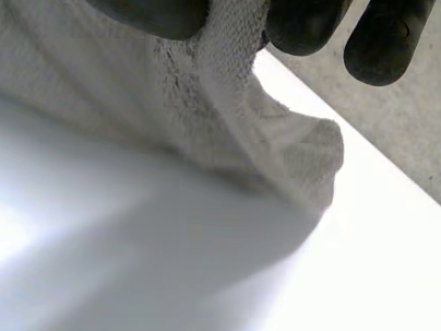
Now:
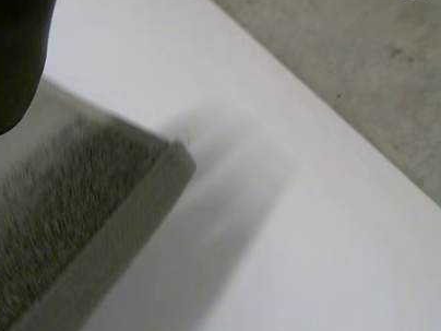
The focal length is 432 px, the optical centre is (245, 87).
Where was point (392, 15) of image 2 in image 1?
out of view
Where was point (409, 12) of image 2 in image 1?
out of view
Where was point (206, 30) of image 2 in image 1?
[303, 111]
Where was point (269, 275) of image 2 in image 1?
out of view
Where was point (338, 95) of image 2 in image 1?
[430, 177]
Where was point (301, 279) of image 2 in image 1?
out of view
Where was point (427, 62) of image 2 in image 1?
out of view
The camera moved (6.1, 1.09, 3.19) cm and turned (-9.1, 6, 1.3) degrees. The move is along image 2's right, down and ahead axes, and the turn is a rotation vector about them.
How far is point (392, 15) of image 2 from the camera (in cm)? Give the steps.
In image 1: out of view, so can't triangulate
Estimated depth ≈ 50.6 cm
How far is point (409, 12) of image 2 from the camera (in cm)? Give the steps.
In image 1: out of view, so can't triangulate
Estimated depth ≈ 49.8 cm
